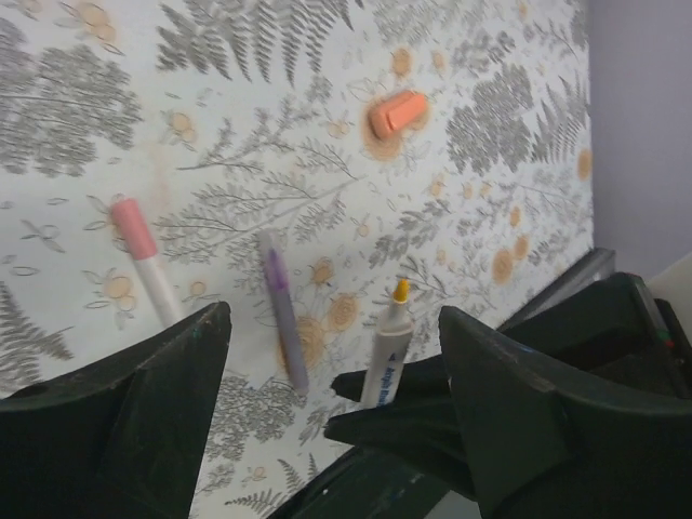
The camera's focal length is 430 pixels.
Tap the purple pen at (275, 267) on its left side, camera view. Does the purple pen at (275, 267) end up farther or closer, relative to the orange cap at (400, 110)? closer
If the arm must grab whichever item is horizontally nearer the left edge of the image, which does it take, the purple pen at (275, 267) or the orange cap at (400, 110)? the purple pen
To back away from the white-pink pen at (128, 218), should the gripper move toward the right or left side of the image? right
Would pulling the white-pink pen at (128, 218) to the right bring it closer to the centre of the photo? yes
